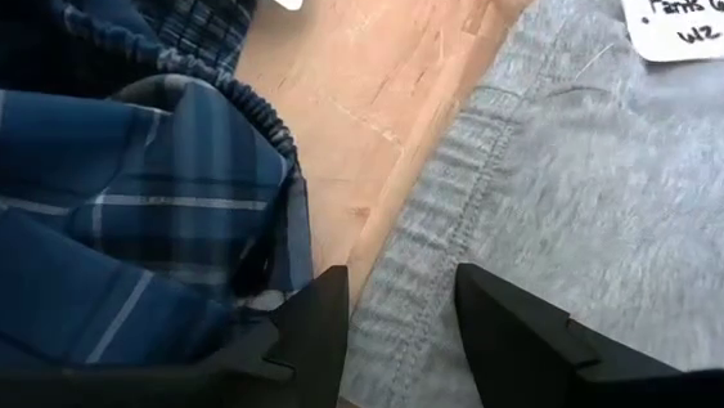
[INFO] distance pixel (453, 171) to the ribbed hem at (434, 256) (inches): 0.9
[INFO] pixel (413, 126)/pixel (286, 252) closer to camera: pixel (286, 252)
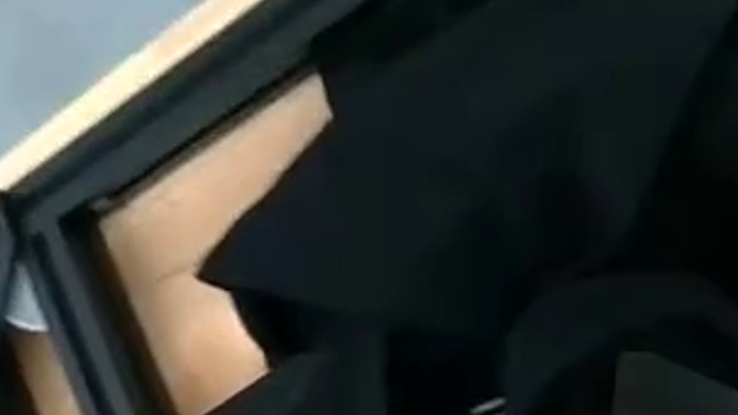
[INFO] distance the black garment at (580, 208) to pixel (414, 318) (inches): 1.8
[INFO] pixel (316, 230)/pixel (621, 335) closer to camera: pixel (621, 335)
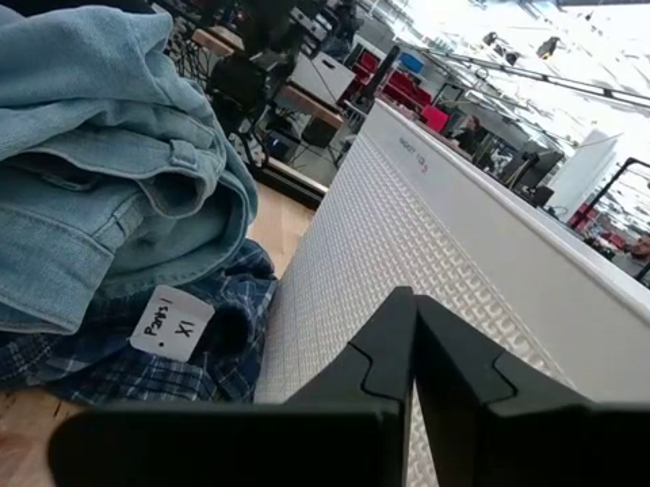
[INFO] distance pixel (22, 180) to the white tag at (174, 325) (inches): 4.8
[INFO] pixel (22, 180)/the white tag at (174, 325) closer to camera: pixel (22, 180)
